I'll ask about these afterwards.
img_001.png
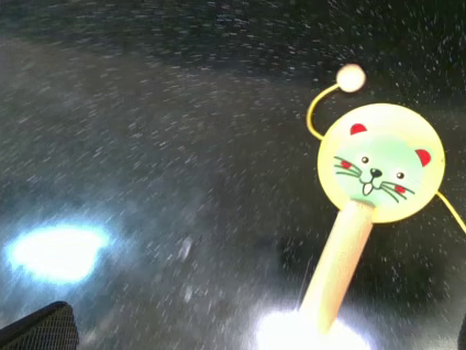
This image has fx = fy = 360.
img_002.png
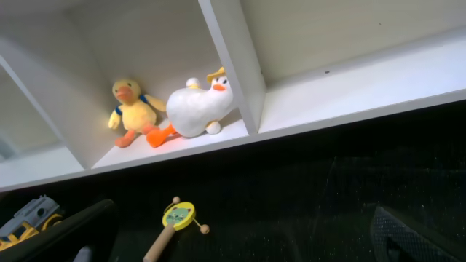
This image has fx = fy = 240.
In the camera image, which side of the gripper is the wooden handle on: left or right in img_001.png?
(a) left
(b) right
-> b
